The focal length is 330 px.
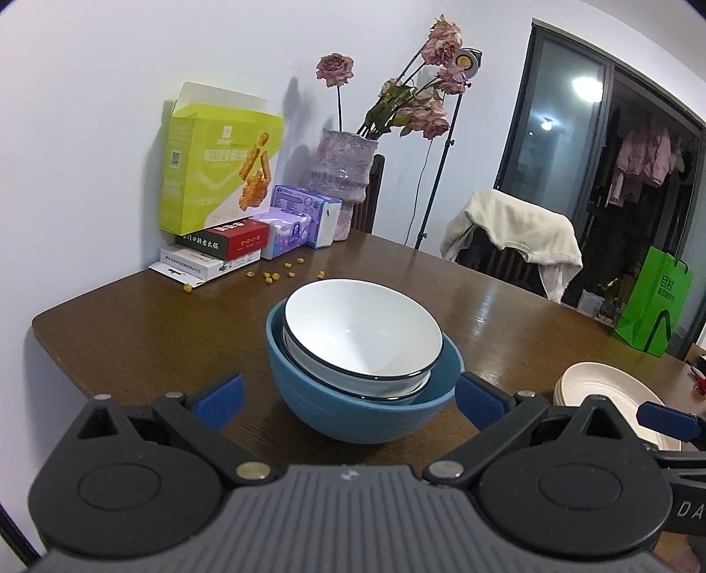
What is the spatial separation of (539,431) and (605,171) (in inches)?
145.77

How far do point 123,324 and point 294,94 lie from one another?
1.789 feet

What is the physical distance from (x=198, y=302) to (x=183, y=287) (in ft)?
0.108

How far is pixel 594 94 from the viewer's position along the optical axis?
1.502m

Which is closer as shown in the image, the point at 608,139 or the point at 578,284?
the point at 608,139

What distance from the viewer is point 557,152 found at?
69.64 inches

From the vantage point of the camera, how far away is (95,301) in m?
0.293

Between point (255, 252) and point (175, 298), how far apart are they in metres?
0.172

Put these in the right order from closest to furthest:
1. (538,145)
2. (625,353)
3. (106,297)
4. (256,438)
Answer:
(256,438), (106,297), (625,353), (538,145)

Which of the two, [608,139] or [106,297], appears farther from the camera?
[608,139]

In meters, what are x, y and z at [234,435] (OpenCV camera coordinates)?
(-0.084, 0.101, 0.211)

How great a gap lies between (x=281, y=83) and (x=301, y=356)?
21.87 inches

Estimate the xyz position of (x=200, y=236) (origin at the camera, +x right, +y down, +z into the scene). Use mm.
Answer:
(-209, -81, 421)

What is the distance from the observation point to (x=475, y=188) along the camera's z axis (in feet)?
6.138

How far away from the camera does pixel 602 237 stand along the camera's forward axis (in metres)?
3.111

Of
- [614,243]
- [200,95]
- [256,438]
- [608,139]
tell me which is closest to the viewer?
[256,438]

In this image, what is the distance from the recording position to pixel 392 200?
6.209ft

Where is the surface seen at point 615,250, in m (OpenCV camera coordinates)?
(3.282, -0.553, 3.100)

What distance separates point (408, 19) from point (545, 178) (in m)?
1.429

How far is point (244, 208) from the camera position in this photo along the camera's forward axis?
484 millimetres

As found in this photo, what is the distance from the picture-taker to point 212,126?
0.342 metres

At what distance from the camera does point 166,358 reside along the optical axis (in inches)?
10.20

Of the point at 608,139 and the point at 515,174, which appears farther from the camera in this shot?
the point at 608,139
